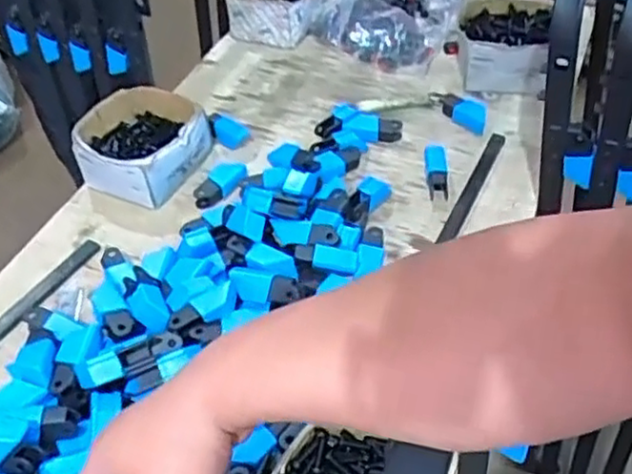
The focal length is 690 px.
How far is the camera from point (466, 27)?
3.809 ft

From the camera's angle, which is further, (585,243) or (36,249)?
(36,249)

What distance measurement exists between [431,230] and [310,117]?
317mm

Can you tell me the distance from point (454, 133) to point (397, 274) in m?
0.72

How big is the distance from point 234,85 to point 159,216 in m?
0.36

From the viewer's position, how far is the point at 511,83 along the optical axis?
3.556 ft

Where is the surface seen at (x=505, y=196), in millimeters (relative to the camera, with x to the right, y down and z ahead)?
(255, -54, 925)

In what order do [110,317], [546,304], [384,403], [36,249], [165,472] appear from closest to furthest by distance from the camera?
[546,304] → [384,403] → [165,472] → [110,317] → [36,249]

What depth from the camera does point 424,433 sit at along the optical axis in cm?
34.0

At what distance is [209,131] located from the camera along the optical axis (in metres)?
1.05

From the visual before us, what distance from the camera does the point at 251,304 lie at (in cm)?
78.6

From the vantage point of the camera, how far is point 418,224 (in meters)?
0.91

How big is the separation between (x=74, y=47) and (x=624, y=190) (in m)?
0.88

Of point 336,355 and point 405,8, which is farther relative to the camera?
point 405,8

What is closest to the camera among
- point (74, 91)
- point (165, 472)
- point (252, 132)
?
point (165, 472)

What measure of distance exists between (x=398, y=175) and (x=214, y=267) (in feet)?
1.04

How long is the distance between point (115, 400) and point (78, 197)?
0.40 meters

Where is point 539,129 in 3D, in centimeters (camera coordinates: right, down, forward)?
(33.7, -16.3, 103.8)

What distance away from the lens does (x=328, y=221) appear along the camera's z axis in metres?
0.86

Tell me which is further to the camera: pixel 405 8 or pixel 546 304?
pixel 405 8

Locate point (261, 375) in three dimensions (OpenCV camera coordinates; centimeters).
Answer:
(-2.9, 7.5, 37.1)

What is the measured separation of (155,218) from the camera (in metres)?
0.96

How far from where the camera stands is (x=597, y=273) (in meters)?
0.31
